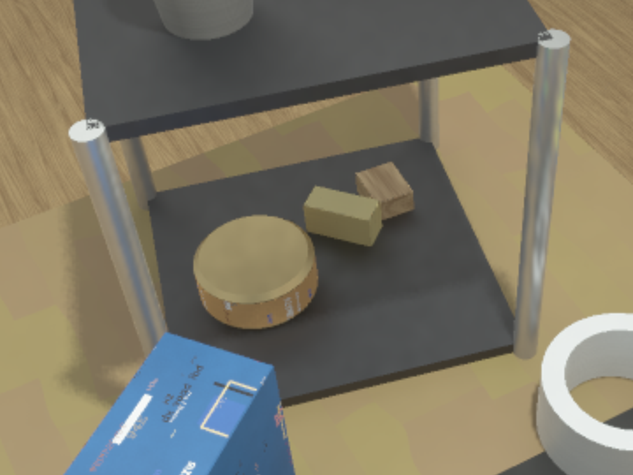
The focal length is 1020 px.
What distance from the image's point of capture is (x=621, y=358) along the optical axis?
0.65m

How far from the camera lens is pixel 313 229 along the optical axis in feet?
2.53

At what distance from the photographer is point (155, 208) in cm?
81.0

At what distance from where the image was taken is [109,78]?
52.0 cm

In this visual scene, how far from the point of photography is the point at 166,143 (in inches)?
86.59

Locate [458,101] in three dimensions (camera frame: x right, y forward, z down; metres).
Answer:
(0.124, 0.888, -0.119)

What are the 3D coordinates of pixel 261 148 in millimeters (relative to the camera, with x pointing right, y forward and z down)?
(-46, 866, -75)

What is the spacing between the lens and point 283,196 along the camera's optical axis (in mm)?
807

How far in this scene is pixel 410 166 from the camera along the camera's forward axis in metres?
0.82

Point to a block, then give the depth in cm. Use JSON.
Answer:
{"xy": [343, 215], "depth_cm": 74.6}

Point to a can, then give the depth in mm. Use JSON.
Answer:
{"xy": [255, 271], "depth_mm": 703}

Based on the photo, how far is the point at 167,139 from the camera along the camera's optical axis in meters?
2.21
